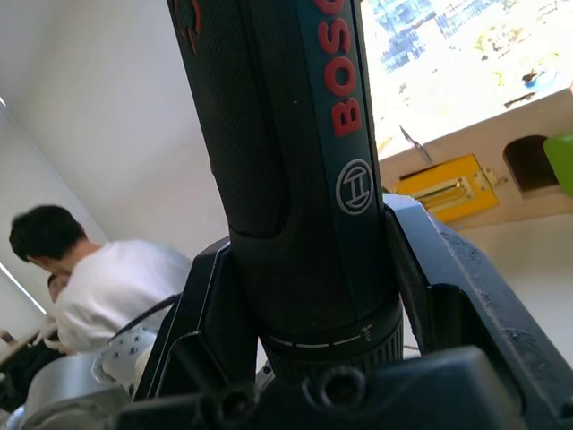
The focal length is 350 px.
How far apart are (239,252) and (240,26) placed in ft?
0.14

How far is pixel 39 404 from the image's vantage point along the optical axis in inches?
10.63

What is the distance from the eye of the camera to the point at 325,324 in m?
0.07

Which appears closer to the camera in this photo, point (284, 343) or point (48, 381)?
point (284, 343)

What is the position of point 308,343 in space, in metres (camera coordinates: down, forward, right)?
(0.029, 0.078, 0.005)

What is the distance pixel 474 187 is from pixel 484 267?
0.43 m

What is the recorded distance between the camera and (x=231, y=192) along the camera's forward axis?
2.69 inches

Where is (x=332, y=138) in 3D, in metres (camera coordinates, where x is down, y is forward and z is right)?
(-0.013, 0.062, 0.008)

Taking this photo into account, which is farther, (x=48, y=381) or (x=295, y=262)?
(x=48, y=381)

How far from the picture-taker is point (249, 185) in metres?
0.07

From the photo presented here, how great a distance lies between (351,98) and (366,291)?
39mm

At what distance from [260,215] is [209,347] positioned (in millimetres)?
26

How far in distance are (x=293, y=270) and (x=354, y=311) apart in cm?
1.6

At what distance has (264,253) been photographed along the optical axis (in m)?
0.07

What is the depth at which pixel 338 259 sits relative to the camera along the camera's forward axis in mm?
68

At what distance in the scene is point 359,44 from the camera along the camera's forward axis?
62 millimetres

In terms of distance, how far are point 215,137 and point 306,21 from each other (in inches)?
0.99

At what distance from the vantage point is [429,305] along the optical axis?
0.193 feet

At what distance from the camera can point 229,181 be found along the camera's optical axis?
2.65 inches

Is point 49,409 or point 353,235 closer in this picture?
point 353,235

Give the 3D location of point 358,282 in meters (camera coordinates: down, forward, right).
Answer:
(0.014, 0.072, 0.015)
